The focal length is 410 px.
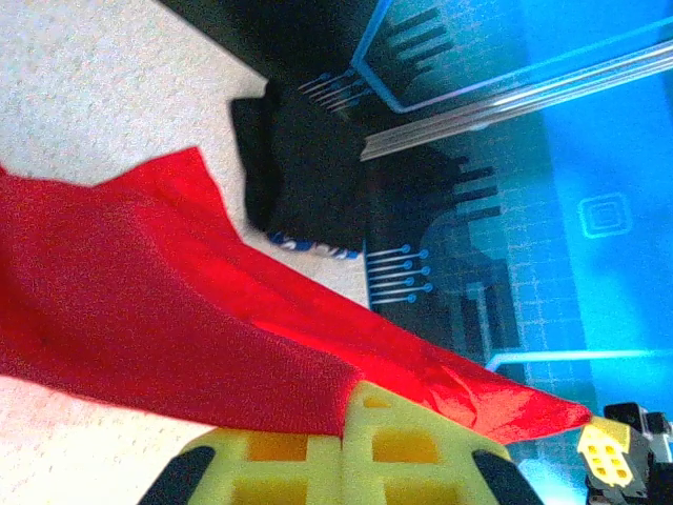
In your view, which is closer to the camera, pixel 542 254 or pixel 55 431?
pixel 55 431

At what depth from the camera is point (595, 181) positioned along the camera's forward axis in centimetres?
74.2

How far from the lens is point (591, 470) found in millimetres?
435

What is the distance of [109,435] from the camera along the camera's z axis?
0.38 m

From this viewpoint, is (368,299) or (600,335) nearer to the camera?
(600,335)

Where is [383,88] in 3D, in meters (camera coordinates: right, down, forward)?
(0.088, -0.306, 0.765)

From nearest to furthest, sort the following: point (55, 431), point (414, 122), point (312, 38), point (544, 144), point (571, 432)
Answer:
point (55, 431) < point (312, 38) < point (571, 432) < point (544, 144) < point (414, 122)

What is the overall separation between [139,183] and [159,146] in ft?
0.20

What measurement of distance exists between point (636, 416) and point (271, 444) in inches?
22.87

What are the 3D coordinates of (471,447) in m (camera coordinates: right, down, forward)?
(0.021, 0.030, 0.062)

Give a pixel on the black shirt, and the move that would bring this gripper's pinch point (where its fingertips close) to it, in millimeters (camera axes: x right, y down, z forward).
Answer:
[301, 174], offset (-54, -151, 525)

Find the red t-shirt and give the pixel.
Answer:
(159, 306)

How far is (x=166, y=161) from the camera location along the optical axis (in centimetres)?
48.3

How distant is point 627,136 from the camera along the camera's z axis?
72.4 cm

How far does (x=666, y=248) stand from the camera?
67.6 cm

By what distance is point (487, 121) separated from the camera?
33.45 inches

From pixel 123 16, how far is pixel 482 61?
55.7 centimetres

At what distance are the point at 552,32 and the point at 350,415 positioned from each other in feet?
2.52

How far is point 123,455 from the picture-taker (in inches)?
15.07
